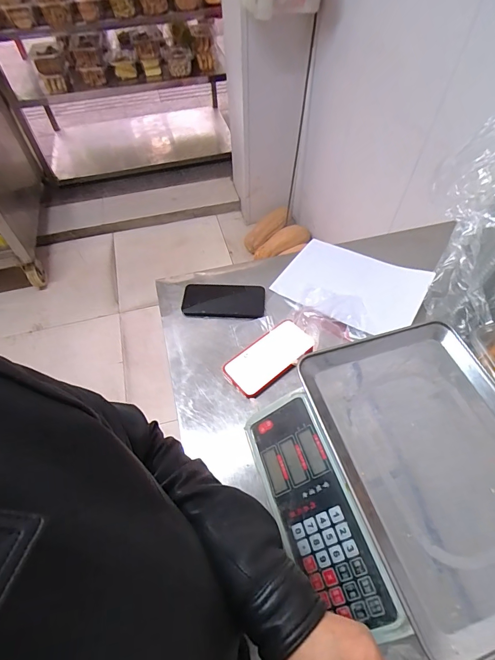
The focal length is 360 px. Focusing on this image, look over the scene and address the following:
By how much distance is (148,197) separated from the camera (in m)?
1.98

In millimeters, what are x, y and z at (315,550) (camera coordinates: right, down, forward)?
(79, 257, 414)

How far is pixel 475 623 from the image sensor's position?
1.064 ft

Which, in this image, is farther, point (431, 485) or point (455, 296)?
point (455, 296)

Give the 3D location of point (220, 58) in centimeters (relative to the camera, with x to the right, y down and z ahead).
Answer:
(-16.1, -161.2, 210.9)

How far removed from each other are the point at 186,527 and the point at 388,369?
0.34 m

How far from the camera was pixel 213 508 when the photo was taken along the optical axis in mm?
302

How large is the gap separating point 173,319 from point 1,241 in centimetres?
131.8

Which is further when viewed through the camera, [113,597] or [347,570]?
[347,570]

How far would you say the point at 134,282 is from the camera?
175.2cm

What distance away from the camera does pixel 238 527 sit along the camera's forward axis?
29.4 centimetres

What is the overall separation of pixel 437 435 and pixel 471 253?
1.098 ft

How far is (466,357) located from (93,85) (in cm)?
218.4

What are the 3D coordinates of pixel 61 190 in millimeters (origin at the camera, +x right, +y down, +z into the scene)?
(-1117, -836, 2128)

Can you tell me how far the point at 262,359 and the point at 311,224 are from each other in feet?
4.22

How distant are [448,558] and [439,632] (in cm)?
6.4

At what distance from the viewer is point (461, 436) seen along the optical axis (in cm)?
43.0

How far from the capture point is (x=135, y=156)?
2374 mm

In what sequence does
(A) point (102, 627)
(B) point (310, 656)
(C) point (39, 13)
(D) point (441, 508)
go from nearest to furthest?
1. (A) point (102, 627)
2. (B) point (310, 656)
3. (D) point (441, 508)
4. (C) point (39, 13)

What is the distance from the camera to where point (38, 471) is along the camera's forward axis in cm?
18.4

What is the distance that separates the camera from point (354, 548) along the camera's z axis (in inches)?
15.39

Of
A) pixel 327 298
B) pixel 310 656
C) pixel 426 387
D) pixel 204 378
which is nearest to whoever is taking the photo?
pixel 310 656

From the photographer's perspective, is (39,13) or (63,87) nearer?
(39,13)
